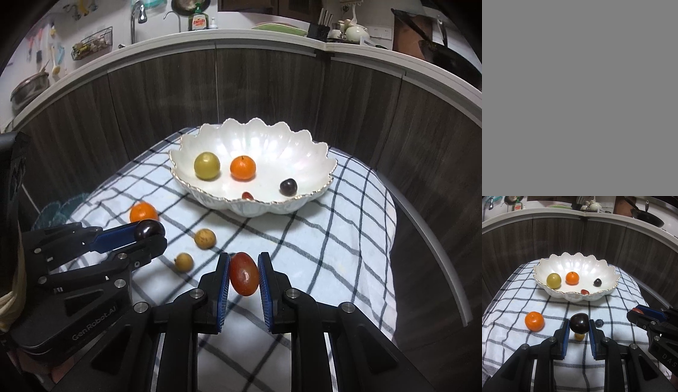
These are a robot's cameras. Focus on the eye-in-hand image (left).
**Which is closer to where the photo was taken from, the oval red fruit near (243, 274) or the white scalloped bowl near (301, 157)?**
The oval red fruit.

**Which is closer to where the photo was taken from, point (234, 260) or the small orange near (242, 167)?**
Point (234, 260).

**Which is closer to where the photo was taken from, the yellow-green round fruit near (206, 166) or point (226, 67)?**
The yellow-green round fruit near (206, 166).

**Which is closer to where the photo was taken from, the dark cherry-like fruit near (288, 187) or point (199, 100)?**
The dark cherry-like fruit near (288, 187).

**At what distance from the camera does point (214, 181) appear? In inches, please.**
Around 12.9 in.

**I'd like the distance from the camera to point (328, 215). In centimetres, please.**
Around 27.4 cm.

